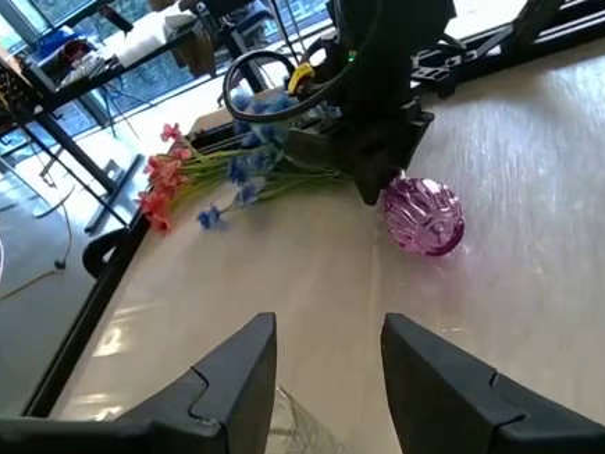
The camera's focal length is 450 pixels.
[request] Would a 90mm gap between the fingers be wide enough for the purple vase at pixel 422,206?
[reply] yep
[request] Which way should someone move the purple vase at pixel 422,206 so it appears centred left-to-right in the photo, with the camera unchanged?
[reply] left
